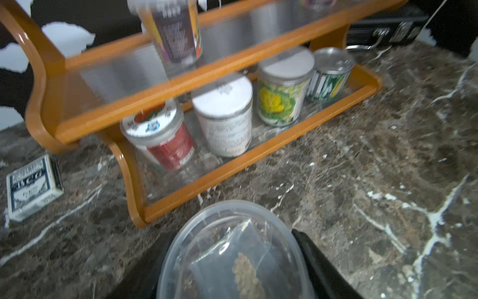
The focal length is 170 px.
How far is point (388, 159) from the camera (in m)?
0.28
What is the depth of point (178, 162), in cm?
27.2
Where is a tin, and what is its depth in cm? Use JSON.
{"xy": [334, 61], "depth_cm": 29.9}
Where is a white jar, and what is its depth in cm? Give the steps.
Pixel: (223, 99)
Edge pixels: (201, 127), (252, 108)
Span in pixels = sqrt((252 - 201)^2 + (127 - 108)^2) = 54 px
Actual span: about 7.4 cm
Distance = focal length * actual span / span in pixels = 170 * 7.4 / 54 = 23.3 cm
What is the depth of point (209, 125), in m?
0.23
